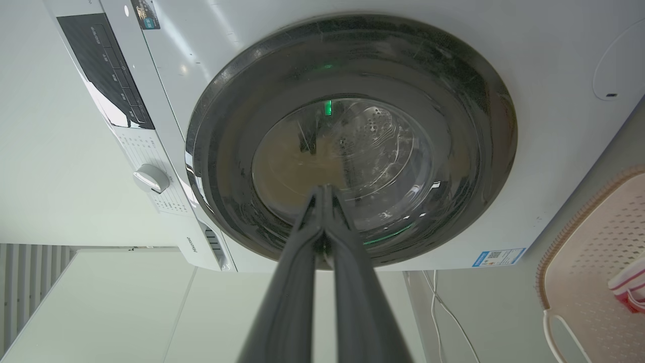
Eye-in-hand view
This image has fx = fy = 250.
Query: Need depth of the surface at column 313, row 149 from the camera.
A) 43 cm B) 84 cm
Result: A)
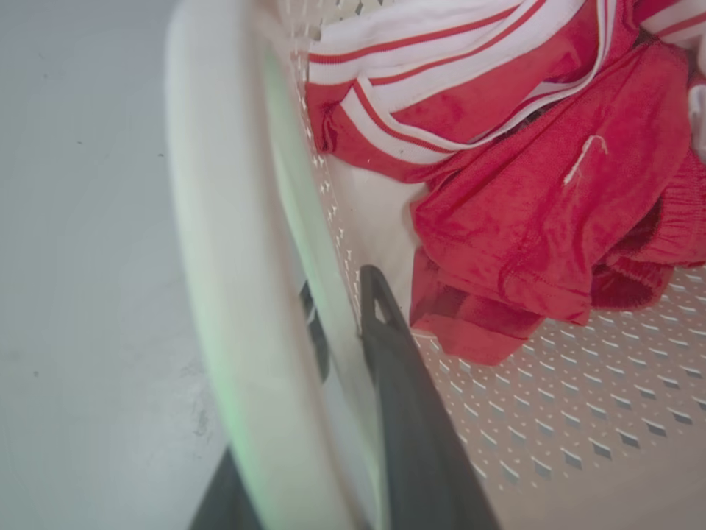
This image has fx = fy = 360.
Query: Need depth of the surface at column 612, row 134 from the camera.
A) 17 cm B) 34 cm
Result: A)
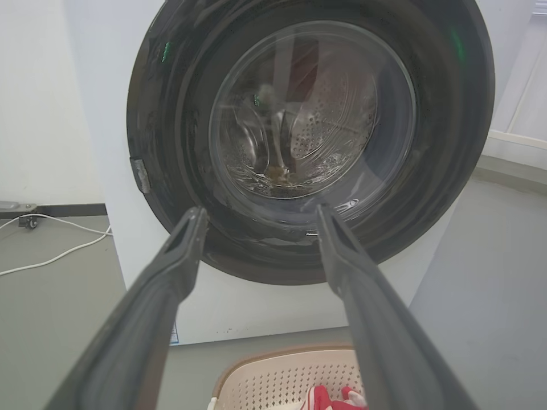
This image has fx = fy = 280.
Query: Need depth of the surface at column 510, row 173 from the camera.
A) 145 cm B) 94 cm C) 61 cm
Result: A)
